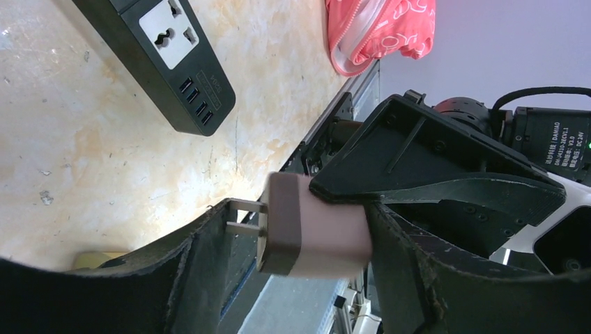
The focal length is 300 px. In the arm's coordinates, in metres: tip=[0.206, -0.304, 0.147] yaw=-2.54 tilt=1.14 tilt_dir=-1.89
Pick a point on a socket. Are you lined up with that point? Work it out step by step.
Socket: at (150, 30)
Where the gripper would land if lowered straight down: (132, 165)
Offset right in the image ≈ 0.003 m
Offset up in the image ≈ 0.088 m
Image right, in the arm's axes = (cos(yaw), sin(yaw)) = (cos(-2.54), sin(-2.54)) = (-0.824, -0.566)
Image up, in the arm's axes = (-sin(yaw), cos(yaw)) = (0.566, -0.824)
Move = offset right × image right + offset up × image up = 0.003 × (-0.824, -0.566) + 0.088 × (0.566, -0.824) = (0.047, -0.074) m
New position = tip + move = (0.206, -0.304) + (0.047, -0.074) = (0.253, -0.378) m
Distance to move = √(0.047² + (-0.074)²) = 0.088 m
Lined up (within 0.02 m)? 0.088 ≥ 0.02, so no
